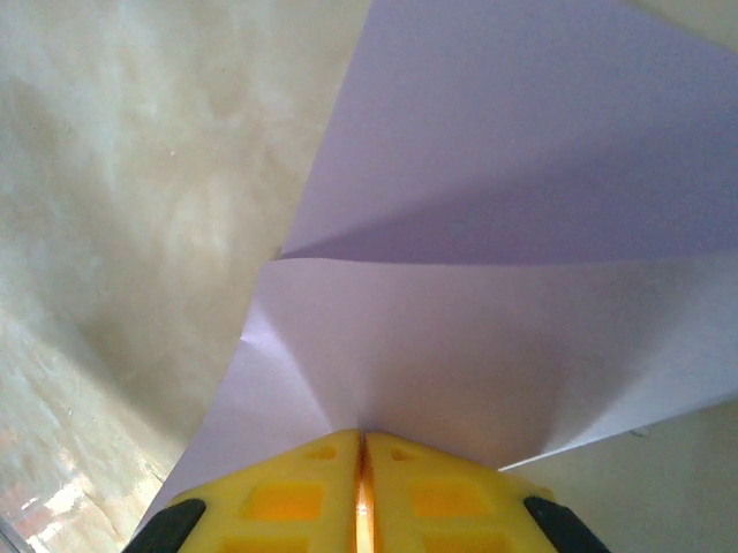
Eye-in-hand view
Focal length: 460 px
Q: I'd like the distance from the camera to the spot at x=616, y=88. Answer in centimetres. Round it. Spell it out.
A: six centimetres
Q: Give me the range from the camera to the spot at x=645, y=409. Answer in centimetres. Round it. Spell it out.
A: six centimetres
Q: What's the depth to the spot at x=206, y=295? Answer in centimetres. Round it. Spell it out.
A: eleven centimetres
